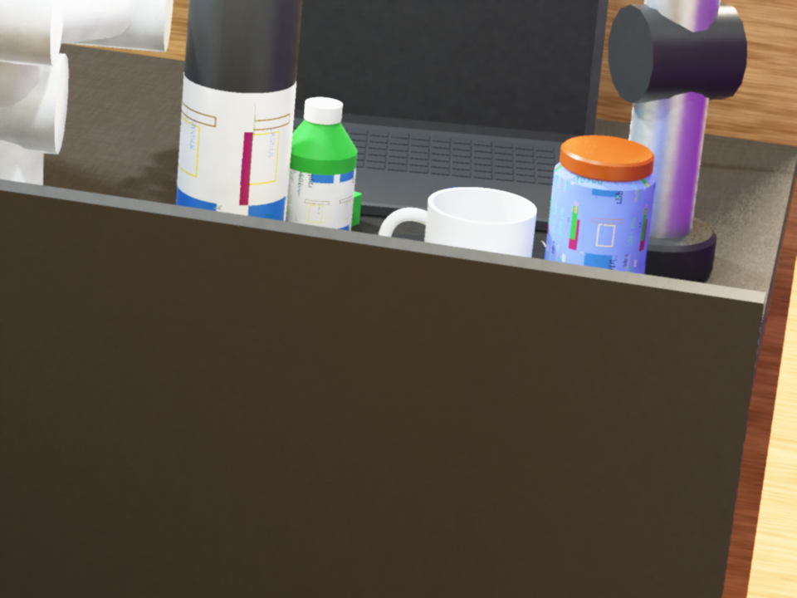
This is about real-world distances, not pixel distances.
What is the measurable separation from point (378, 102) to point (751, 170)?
352mm

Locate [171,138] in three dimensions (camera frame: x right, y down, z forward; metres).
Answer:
(-0.206, -0.145, 2.560)

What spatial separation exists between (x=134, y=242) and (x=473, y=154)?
32.95 inches

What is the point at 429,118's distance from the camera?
2.608 meters

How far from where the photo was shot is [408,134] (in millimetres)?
2590

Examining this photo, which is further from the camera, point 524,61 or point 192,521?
point 524,61

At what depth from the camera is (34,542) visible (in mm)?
1840

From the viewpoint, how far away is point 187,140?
7.260 ft

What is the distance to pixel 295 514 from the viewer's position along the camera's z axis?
1.796 meters

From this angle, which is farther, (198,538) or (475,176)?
(475,176)

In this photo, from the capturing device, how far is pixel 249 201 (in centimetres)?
221.2

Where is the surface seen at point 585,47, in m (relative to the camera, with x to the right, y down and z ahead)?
(0.171, -0.230, 2.589)

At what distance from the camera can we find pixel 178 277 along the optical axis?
1757mm

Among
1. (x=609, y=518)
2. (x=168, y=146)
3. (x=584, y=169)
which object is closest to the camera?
(x=609, y=518)

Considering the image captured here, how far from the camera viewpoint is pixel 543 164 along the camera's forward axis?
2.544 meters

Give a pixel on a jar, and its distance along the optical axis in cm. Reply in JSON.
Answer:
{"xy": [602, 203], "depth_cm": 214.9}

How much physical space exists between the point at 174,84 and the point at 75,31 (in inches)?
24.28

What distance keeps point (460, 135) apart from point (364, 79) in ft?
0.337
